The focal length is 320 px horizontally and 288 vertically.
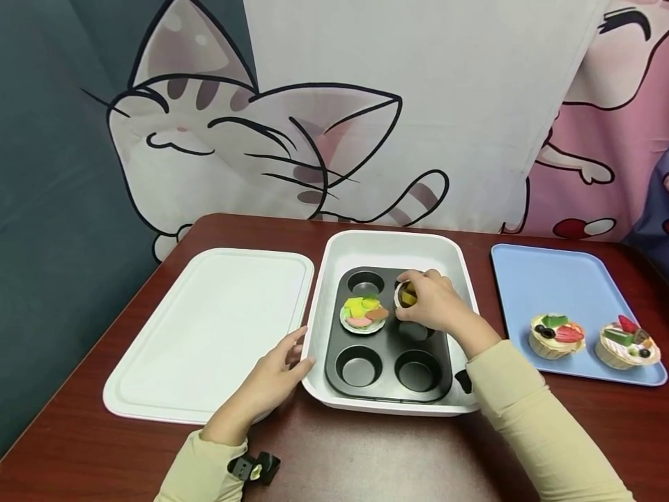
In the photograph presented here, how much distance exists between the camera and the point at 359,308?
49.8 centimetres

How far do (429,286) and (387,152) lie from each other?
34.0 centimetres

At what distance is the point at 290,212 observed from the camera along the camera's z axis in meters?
0.774

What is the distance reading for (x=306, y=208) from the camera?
76.2 cm

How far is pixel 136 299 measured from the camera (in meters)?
0.605

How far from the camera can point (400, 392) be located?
1.438 ft

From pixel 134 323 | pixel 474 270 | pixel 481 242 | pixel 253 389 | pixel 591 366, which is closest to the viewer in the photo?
pixel 253 389

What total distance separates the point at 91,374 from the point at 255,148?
0.496m

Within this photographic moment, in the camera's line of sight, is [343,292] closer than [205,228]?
Yes

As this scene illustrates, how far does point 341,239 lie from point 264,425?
35.5 cm

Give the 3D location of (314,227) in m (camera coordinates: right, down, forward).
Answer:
(-0.047, -0.060, 0.772)

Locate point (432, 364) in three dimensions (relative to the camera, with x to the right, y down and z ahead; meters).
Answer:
(0.146, 0.187, 0.474)

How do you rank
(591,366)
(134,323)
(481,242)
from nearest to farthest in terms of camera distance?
(591,366) < (134,323) < (481,242)

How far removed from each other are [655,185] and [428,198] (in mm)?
415

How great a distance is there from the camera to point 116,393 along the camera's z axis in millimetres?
466

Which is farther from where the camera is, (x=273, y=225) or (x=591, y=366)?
(x=273, y=225)

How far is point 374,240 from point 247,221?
33.3 cm

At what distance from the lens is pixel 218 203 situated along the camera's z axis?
77.7 cm

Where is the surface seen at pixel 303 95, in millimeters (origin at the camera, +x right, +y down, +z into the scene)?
(-53, -299, 568)

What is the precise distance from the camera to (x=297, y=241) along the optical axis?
728 mm

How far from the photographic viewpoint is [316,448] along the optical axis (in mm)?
409

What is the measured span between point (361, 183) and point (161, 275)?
0.441 metres

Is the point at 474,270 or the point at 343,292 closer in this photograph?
the point at 343,292
